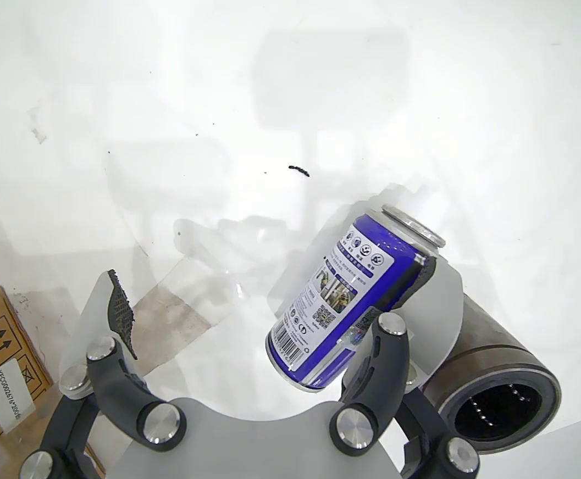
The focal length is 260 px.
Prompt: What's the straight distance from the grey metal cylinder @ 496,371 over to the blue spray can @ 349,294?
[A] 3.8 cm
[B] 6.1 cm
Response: B

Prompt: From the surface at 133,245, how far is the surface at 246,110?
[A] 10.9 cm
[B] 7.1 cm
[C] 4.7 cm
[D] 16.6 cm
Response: A

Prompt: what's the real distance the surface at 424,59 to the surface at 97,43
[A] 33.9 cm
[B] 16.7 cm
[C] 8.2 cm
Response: B

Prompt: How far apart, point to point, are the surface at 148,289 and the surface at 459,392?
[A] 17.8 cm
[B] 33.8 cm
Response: A

